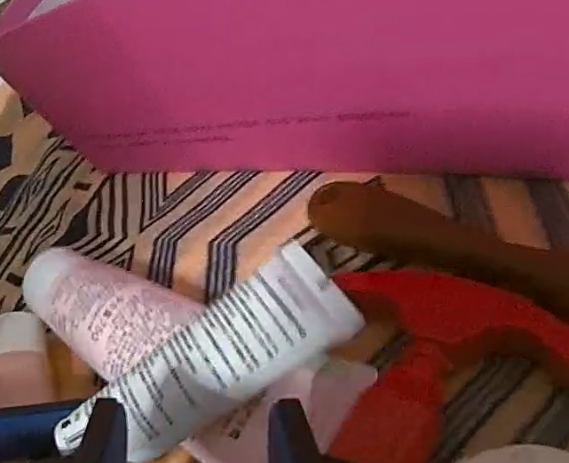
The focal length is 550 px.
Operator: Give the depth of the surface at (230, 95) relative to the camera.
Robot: 20.1 cm
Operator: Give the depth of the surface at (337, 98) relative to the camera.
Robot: 18.3 cm
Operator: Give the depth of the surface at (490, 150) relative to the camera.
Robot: 17.6 cm
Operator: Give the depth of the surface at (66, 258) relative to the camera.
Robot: 21.3 cm
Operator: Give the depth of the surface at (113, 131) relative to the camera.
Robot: 25.3 cm
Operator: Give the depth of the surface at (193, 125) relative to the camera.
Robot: 22.9 cm
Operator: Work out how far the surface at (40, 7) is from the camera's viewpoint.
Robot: 26.0 cm
